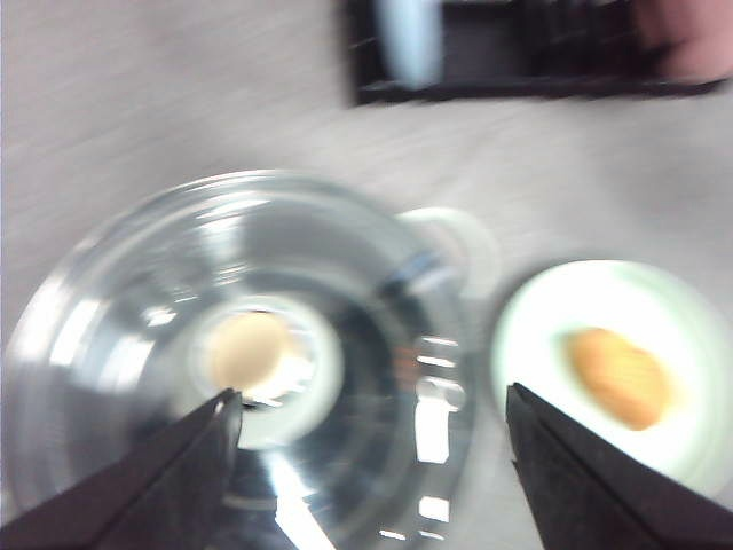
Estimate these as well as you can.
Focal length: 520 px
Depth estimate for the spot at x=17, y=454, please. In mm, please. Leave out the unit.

245

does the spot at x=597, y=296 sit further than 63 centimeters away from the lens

no

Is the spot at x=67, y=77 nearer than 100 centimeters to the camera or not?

yes

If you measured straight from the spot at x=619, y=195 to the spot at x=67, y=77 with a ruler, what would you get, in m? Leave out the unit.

0.538

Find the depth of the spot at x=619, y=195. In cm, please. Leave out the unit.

51.7

